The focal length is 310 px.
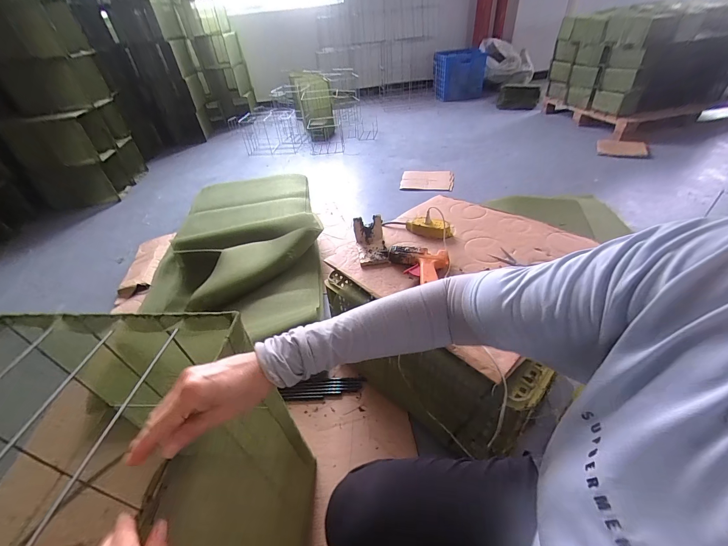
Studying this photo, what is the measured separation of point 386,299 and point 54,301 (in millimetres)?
1694

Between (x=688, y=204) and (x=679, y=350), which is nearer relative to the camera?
(x=679, y=350)

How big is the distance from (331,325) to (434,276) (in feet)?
1.521

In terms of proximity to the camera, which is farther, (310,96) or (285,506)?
(310,96)

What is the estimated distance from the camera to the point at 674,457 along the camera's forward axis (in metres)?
0.187

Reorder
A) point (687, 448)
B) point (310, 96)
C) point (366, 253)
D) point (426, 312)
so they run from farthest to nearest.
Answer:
point (310, 96)
point (366, 253)
point (426, 312)
point (687, 448)

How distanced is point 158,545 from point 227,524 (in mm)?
509

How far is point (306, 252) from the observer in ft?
4.555

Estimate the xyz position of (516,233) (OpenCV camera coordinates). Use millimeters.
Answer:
(446, -114, 915)

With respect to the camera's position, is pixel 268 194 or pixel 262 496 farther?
pixel 268 194

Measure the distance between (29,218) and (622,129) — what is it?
3.767 metres

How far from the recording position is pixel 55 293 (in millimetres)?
1400

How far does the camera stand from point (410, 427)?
2.844 feet

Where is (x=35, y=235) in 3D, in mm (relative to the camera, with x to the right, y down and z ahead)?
(-1898, -219, 1810)

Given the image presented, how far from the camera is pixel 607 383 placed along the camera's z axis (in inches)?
9.17

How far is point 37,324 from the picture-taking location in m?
0.489

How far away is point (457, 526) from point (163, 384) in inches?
21.73

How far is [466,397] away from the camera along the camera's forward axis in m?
0.678

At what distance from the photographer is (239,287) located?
4.043 feet

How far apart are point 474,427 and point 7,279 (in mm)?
2265

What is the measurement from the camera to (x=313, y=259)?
1393 millimetres

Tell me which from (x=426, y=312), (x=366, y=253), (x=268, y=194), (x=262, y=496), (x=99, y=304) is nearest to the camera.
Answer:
(x=426, y=312)

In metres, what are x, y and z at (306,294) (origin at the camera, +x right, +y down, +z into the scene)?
(-0.220, 0.083, 1.209)
